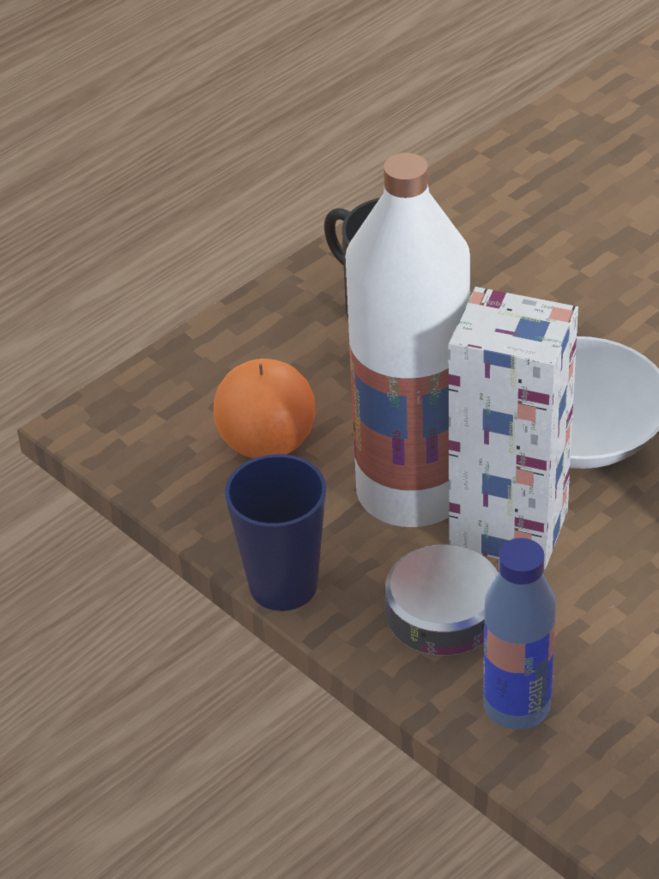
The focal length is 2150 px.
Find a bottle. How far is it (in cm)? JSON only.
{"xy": [518, 638], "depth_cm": 144.0}
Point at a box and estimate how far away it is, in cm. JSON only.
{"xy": [510, 421], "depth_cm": 152.1}
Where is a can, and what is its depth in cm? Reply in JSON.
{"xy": [438, 599], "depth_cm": 155.2}
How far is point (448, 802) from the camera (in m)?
2.361
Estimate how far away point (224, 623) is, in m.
2.561
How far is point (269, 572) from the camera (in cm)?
156.1
